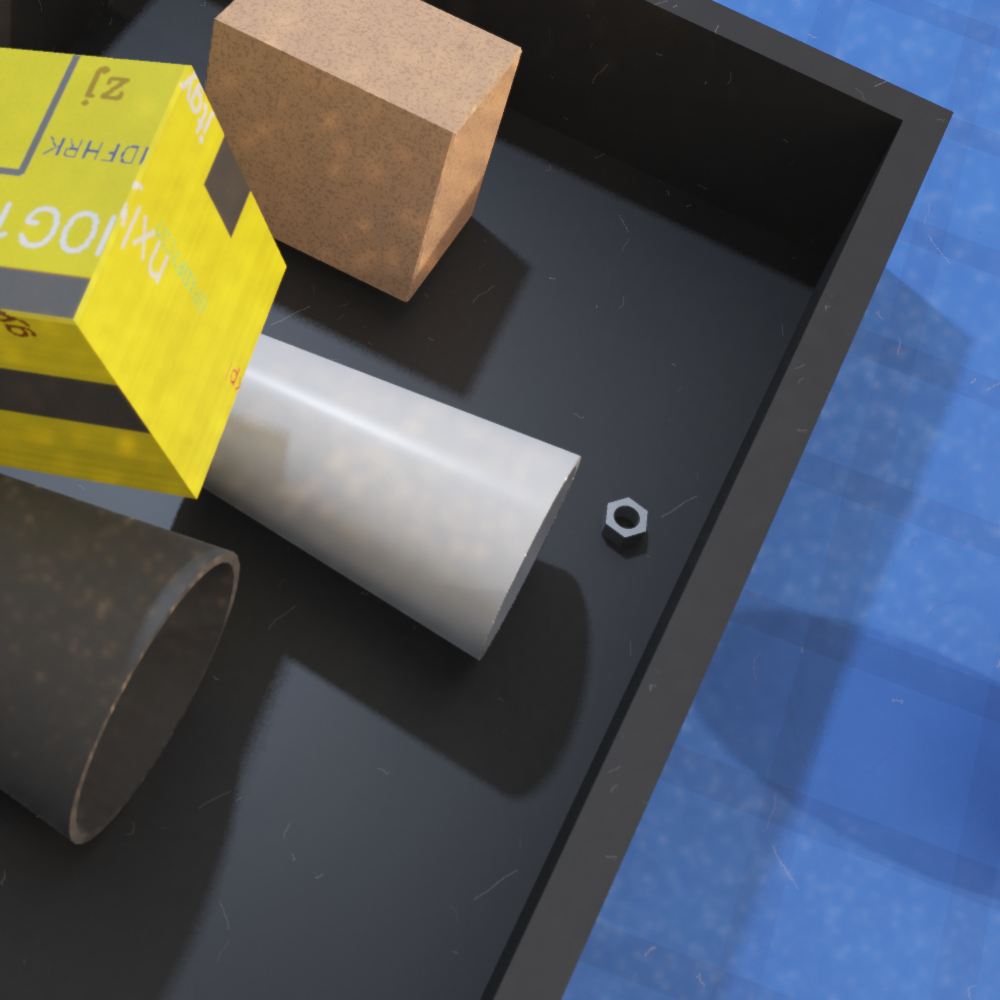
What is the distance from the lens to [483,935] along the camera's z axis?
0.46 metres

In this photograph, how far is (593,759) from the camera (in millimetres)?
489

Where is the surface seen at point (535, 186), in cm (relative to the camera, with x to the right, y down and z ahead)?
(1.3, -11.2, 60.3)

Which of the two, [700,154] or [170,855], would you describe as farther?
[700,154]

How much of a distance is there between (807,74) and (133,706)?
11.54 inches

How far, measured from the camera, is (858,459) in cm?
57.0

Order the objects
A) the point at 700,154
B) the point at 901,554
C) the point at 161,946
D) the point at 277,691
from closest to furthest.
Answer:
1. the point at 161,946
2. the point at 277,691
3. the point at 901,554
4. the point at 700,154

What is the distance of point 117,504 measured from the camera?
508 mm

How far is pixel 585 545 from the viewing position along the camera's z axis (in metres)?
0.53

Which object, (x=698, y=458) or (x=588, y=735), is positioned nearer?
(x=588, y=735)

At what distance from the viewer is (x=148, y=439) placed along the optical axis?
39.1cm

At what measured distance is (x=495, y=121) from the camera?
1.808 feet

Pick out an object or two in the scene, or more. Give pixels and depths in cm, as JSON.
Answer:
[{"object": "box", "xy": [360, 126], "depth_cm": 51.4}]

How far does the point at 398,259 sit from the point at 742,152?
13.2 cm

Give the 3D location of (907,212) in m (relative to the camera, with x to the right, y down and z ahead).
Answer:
(0.127, -0.090, 0.528)

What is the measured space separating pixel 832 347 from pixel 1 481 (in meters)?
0.24

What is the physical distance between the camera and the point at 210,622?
469 mm
